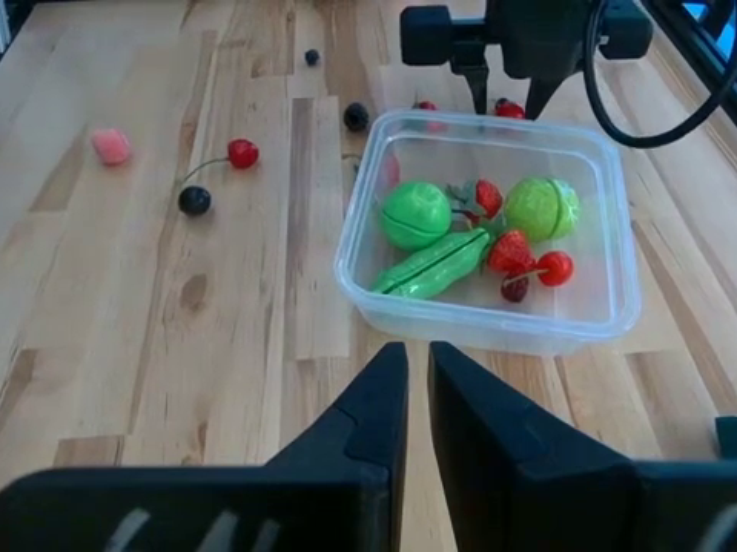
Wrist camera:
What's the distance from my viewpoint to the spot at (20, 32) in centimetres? 56.4
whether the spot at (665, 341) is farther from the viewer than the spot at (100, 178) No
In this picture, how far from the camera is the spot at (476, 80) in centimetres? 40.4
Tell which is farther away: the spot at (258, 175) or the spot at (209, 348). spot at (258, 175)
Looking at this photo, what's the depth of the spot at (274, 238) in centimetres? 38.7
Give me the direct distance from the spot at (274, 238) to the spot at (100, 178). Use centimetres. 17.1
